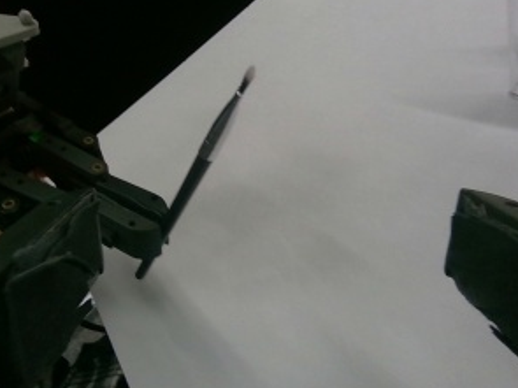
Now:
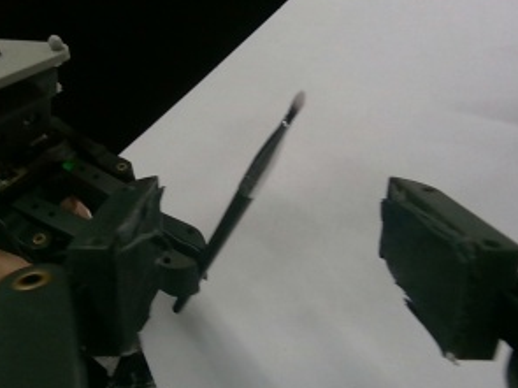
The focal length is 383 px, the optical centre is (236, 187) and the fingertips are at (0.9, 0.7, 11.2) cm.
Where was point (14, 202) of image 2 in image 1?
out of view
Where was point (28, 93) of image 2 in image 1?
out of view
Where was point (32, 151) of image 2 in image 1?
out of view
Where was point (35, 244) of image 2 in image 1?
[5, 209]
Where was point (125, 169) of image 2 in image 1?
[92, 143]
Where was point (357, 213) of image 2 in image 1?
[314, 197]
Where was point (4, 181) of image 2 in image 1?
out of view
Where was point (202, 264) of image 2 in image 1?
[164, 228]
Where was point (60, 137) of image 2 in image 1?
[26, 111]
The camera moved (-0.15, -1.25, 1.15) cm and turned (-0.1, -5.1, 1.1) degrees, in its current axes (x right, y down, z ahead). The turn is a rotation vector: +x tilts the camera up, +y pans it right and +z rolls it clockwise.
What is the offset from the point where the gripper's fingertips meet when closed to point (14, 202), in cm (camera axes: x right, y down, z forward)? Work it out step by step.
In image 1: out of view, so can't triangulate
Estimated depth ≈ 17.7 cm
Right of the camera = (x − centre x) × depth / focal length = (14 − 236) × 17.7 / 383 = -10.3 cm
Down from the camera = (y − centre y) × depth / focal length = (202 − 187) × 17.7 / 383 = 0.7 cm
Offset = (right, down, depth) − fingertips = (-10.3, 0.7, 17.7) − (0.9, 0.7, 11.2) = (-11.2, 0.0, 6.5) cm
Between the fingers? no
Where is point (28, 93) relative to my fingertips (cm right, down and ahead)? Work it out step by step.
In image 1: out of view, so can't triangulate
Estimated depth ≈ 18.0 cm
Right of the camera = (x − centre x) × depth / focal length = (28 − 236) × 18.0 / 383 = -9.8 cm
Down from the camera = (y − centre y) × depth / focal length = (93 − 187) × 18.0 / 383 = -4.4 cm
Offset = (right, down, depth) − fingertips = (-9.8, -4.4, 18.0) − (0.9, 0.7, 11.2) = (-10.7, -5.1, 6.8) cm
Between the fingers? no
